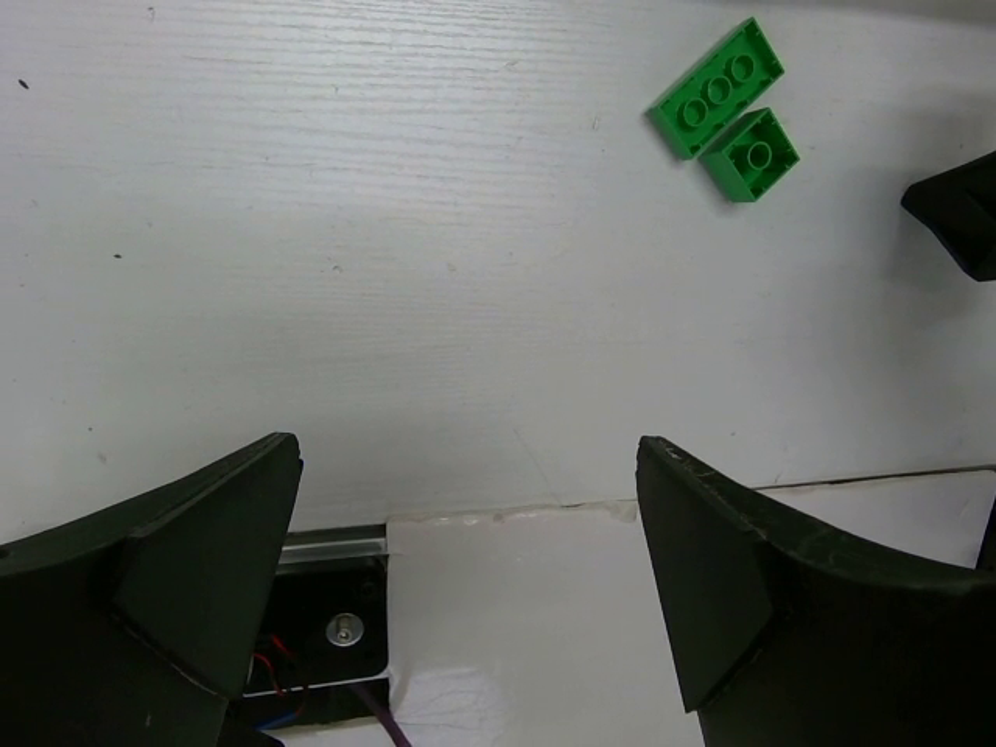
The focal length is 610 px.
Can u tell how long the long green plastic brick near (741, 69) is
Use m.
0.067m.
